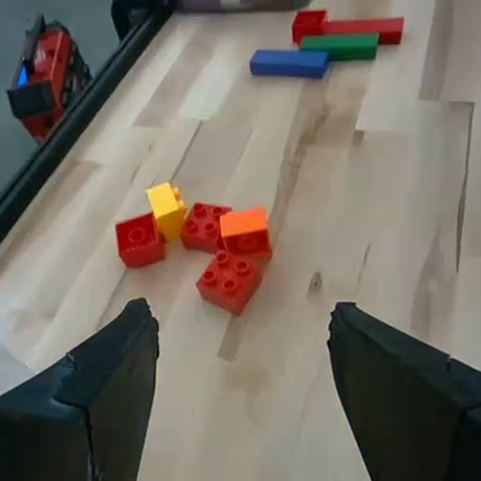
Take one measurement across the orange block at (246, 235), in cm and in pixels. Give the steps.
Physical size ≈ 3.1 cm
Opposite edges: (223, 239), (268, 232)
Size in pixels = √((268 − 223)² + (239 − 232)²) = 46 px
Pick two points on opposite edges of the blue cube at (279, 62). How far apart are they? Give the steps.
Physical size ≈ 7.7 cm
Opposite edges: (250, 61), (327, 65)
Size in pixels = √((327 − 250)² + (65 − 61)²) = 77 px
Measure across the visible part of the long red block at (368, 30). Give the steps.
Physical size ≈ 7.6 cm
Opposite edges: (322, 30), (402, 30)
Size in pixels = 402 − 322 = 80 px
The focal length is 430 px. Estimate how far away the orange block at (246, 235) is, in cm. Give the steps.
Distance = focal length × physical size ÷ size in pixels = 430 × 3.1 ÷ 46 = 29.0 cm
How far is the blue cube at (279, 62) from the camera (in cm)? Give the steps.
Distance = focal length × physical size ÷ size in pixels = 430 × 7.7 ÷ 77 = 43.0 cm
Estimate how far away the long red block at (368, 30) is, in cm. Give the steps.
Distance = focal length × physical size ÷ size in pixels = 430 × 7.6 ÷ 80 = 40.9 cm
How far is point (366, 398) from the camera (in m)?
0.085
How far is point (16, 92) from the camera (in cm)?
144.8
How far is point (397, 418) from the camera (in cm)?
7.4
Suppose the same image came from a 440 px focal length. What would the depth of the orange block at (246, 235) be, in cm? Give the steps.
Distance = focal length × physical size ÷ size in pixels = 440 × 3.1 ÷ 46 = 29.7 cm
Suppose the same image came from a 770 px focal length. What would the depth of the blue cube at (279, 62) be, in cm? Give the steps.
Distance = focal length × physical size ÷ size in pixels = 770 × 7.7 ÷ 77 = 77.0 cm
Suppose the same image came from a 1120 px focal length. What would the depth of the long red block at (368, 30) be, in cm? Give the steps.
Distance = focal length × physical size ÷ size in pixels = 1120 × 7.6 ÷ 80 = 106.4 cm
